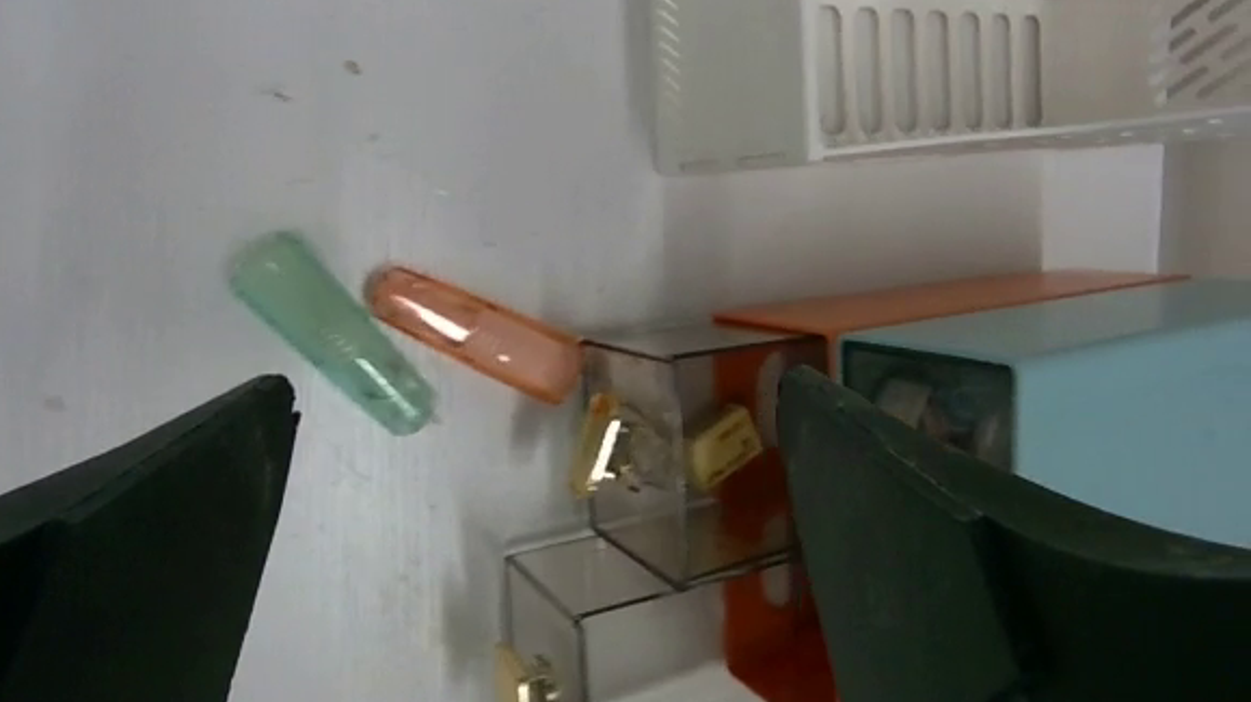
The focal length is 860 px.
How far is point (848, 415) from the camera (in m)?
0.12
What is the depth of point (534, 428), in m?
0.33
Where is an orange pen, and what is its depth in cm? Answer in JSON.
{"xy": [504, 344], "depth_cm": 30.7}
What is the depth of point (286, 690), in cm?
29.4
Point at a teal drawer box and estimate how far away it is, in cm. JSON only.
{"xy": [1109, 398], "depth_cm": 24.5}
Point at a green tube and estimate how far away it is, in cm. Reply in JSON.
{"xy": [279, 275], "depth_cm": 27.7}
